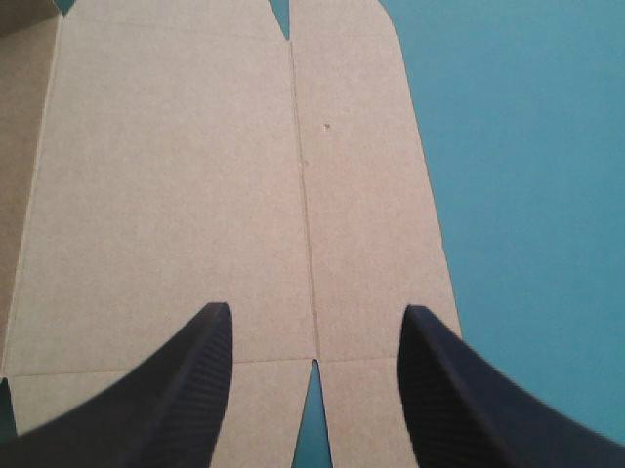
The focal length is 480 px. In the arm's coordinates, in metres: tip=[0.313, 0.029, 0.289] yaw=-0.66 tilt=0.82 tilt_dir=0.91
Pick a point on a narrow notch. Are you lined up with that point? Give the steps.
Narrow notch: pixel (312, 400)
Spot straight below the gripper: (308, 406)
Gap right in the image ≈ 0.003 m
Gap up in the image ≈ 0.004 m
Image right, in the arm's axes = (cos(yaw), sin(yaw)) = (cos(-0.66), sin(-0.66)) = (0.790, -0.613)
Image up, in the arm's axes = (-sin(yaw), cos(yaw)) = (0.613, 0.790)
Move = gap right × image right + gap up × image up = 0.003 × (0.790, -0.613) + 0.004 × (0.613, 0.790) = (0.005, 0.001) m
New position = tip + move = (0.313, 0.029) + (0.005, 0.001) = (0.318, 0.030) m
Length of the move = √(0.005² + 0.001²) = 0.005 m
Lined up (within 0.02 m)? 0.005 < 0.02, so yes
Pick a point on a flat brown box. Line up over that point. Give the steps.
Flat brown box: pixel (176, 195)
Spot straight below the gripper: (308, 406)
Gap right in the image ≈ -0.099 m
Gap up in the image ≈ 0.141 m
Image right, in the arm's axes = (cos(yaw), sin(yaw)) = (cos(-0.66), sin(-0.66)) = (0.790, -0.613)
Image up, in the arm's axes = (-sin(yaw), cos(yaw)) = (0.613, 0.790)
Move = gap right × image right + gap up × image up = -0.099 × (0.790, -0.613) + 0.141 × (0.613, 0.790) = (0.008, 0.172) m
New position = tip + move = (0.313, 0.029) + (0.008, 0.172) = (0.321, 0.201) m
Length of the move = √(0.008² + 0.172²) = 0.172 m
Lined up before the move (within 0.02 m)? 0.172 ≥ 0.02, so no
